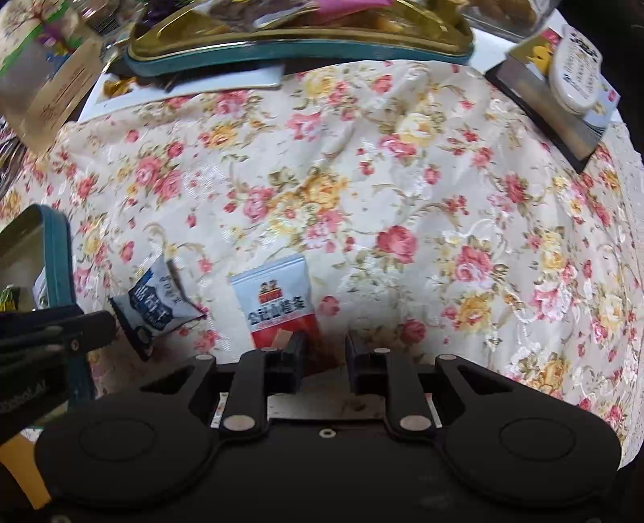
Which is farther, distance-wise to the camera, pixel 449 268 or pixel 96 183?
pixel 96 183

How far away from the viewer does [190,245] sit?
7.52 inches

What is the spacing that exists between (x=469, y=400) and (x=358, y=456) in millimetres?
32

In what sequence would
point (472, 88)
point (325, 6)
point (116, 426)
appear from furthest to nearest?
1. point (472, 88)
2. point (325, 6)
3. point (116, 426)

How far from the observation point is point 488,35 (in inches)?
8.69

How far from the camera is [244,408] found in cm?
6.1

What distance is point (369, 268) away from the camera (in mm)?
183

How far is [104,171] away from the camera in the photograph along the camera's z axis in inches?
8.05

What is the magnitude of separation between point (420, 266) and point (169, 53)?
241mm

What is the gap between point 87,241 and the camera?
0.20 metres

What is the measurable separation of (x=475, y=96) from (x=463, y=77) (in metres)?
0.02

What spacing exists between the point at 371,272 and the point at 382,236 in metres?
0.02

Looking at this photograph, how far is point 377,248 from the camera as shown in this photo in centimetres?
18.4

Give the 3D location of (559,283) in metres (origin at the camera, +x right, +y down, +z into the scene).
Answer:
(0.170, 0.013, 0.174)

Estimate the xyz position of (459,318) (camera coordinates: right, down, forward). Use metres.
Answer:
(0.083, 0.034, 0.177)

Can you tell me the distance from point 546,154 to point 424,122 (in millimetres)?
114

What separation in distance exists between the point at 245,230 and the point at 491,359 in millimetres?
183

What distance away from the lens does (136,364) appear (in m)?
0.18

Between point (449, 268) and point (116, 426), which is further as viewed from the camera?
point (449, 268)

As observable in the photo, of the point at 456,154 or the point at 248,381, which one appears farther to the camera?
the point at 456,154

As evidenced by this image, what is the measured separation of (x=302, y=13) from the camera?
155 mm

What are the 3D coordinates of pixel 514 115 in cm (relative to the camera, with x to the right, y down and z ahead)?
(15.8, -12.9, 19.9)

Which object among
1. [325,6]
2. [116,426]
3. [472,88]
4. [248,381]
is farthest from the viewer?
[472,88]
